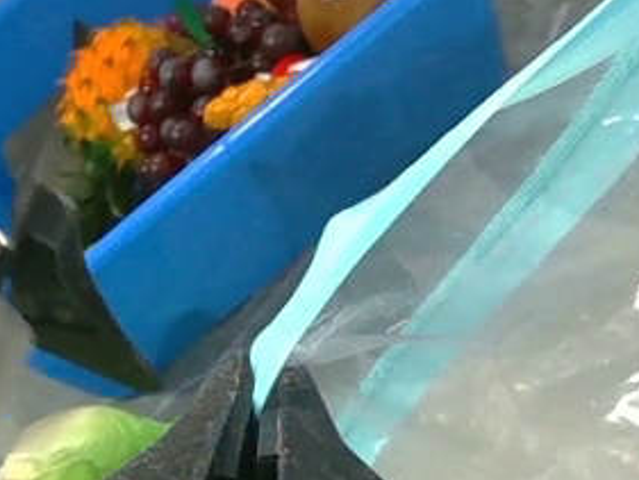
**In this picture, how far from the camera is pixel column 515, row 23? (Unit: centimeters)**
64.0 cm

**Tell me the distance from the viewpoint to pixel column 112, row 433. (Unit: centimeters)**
50.2 cm

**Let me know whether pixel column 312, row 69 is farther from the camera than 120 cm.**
no

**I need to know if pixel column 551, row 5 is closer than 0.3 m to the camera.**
no

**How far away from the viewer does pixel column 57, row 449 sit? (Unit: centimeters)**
50.7 cm

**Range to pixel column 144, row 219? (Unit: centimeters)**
50.7 cm

